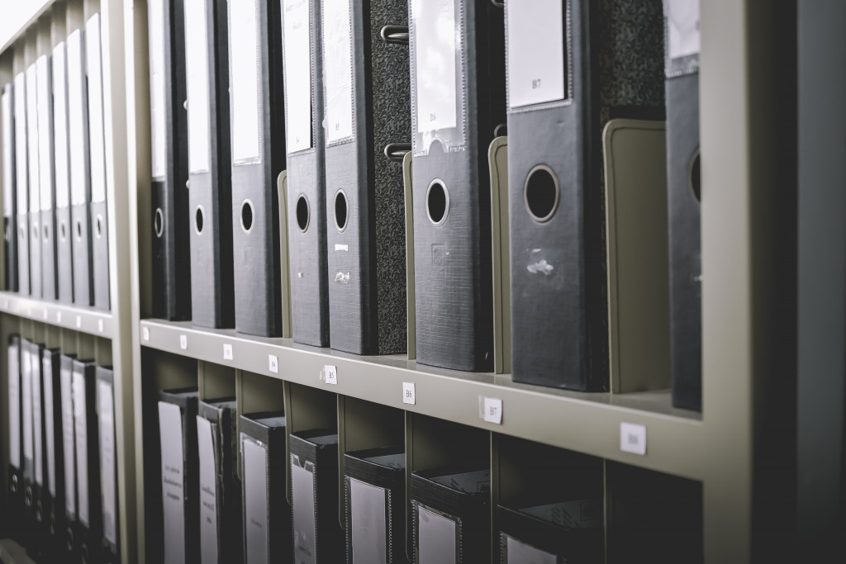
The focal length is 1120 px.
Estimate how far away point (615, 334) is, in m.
0.660
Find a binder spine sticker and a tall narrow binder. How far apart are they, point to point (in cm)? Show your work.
Binder spine sticker: pixel (107, 461), depth ~ 120.1 cm
Tall narrow binder: pixel (96, 161), depth ~ 118.9 cm
Offset across the image ~ 32.1 cm
Depth offset = 120.1 - 118.9 = 1.2 cm
Straight-line distance = sqrt(offset across the image**2 + depth offset**2) = sqrt(32.1**2 + 1.2**2) = 32.1 cm
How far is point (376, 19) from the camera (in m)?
0.805
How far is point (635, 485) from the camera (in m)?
0.682
